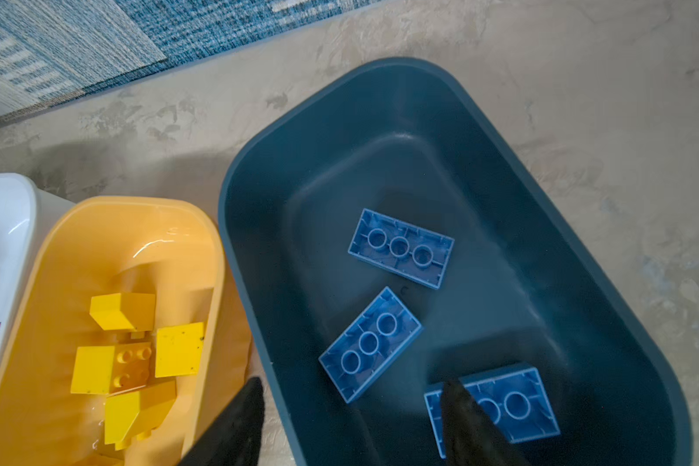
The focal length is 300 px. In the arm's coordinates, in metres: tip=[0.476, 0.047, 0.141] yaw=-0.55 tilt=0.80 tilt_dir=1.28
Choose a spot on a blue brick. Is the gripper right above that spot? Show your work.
Blue brick: at (514, 404)
Where the gripper would land: (388, 368)
Offset right in the picture ≈ 0.069 m
Offset up in the picture ≈ -0.016 m
Picture right, in the arm's axes = (cos(yaw), sin(yaw)) = (cos(-0.55), sin(-0.55)) = (0.853, -0.523)
Picture up, in the arm's axes = (-sin(yaw), cos(yaw)) = (0.523, 0.853)
Move = offset right · picture right + offset up · picture up = 0.069 · (0.853, -0.523) + (-0.016) · (0.523, 0.853) = (0.050, -0.050) m
Target = tip + move = (0.476, 0.047) + (0.050, -0.050) = (0.526, -0.003) m
Distance to move = √(0.050² + (-0.050)²) = 0.071 m
Lined up (within 0.02 m)? 0.071 ≥ 0.02, so no
